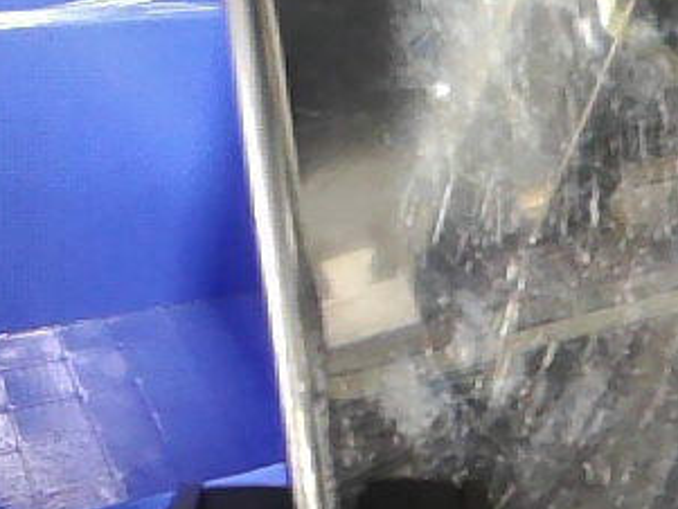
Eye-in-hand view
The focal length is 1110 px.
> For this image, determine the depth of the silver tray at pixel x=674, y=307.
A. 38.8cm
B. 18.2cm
B
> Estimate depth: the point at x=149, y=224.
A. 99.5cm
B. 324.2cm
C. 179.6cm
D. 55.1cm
D
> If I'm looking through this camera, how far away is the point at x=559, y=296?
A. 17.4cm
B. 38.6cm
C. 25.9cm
A
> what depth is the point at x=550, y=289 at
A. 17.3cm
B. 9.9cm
A
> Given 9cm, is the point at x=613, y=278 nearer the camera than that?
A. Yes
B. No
B
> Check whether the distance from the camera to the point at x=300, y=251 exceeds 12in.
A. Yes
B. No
B
